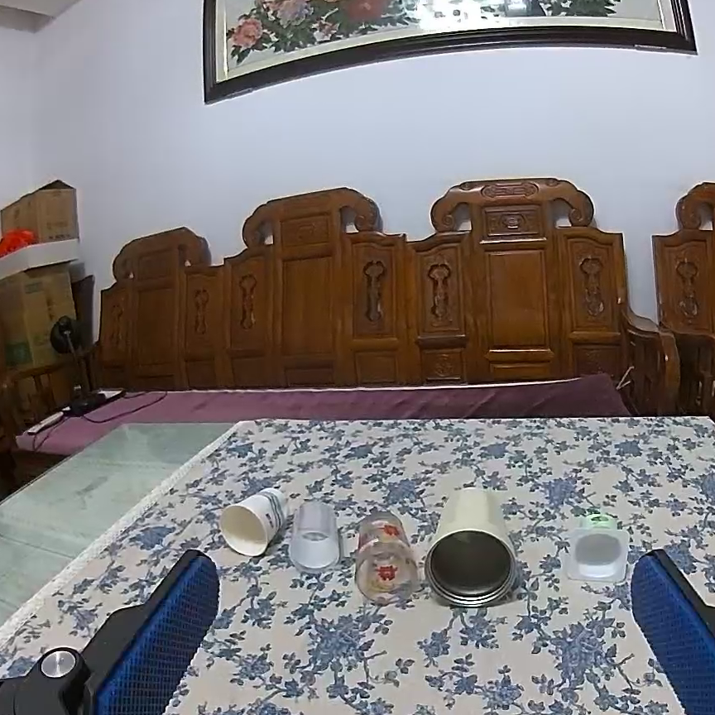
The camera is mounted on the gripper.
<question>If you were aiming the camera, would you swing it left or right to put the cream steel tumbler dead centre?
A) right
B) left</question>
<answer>A</answer>
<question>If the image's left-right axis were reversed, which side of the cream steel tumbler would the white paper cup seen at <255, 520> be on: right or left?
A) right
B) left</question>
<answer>A</answer>
